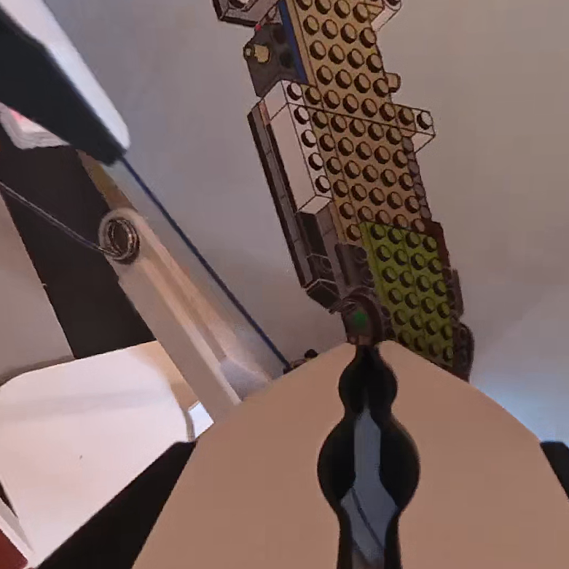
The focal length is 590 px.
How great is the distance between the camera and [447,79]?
0.391 feet

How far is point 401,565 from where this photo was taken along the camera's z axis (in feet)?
0.223

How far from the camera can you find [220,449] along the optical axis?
93mm

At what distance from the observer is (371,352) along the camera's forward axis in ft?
0.400

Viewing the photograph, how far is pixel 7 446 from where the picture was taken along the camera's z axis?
268mm

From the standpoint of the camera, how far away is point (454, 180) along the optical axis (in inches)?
4.71

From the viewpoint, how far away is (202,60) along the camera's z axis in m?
0.146
